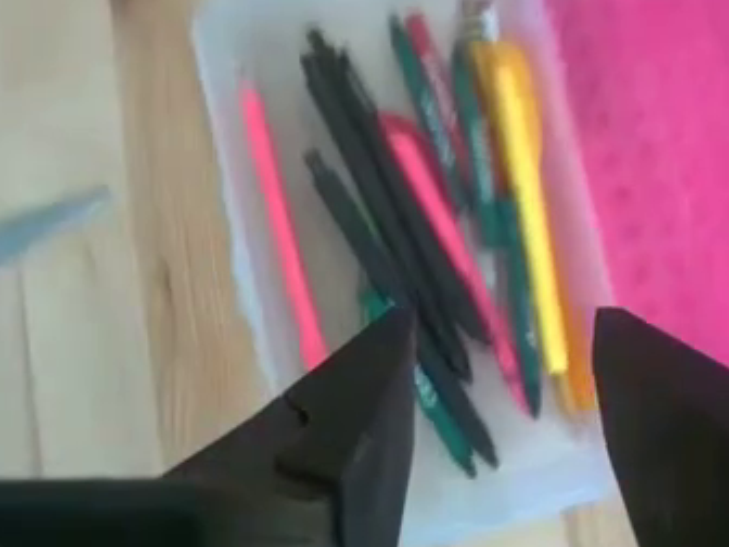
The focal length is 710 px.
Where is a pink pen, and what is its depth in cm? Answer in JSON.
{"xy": [406, 137], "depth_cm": 28.4}
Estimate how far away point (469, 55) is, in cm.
29.6
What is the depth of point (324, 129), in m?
0.29
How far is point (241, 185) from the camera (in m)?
0.28
